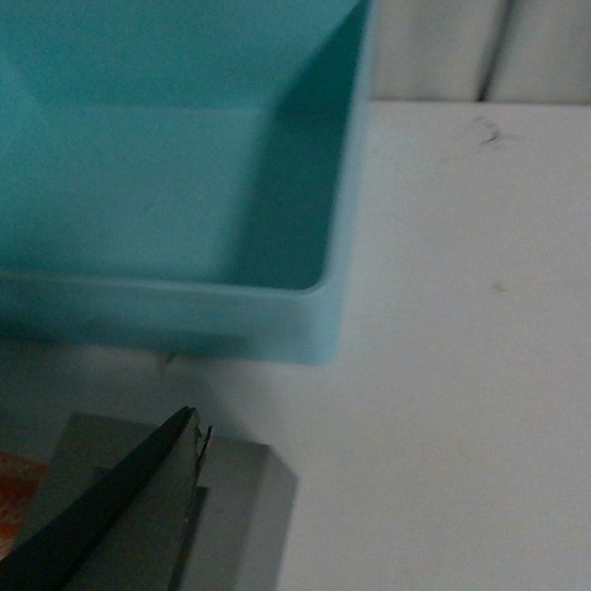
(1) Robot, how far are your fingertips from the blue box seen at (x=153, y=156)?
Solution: 35.6 centimeters.
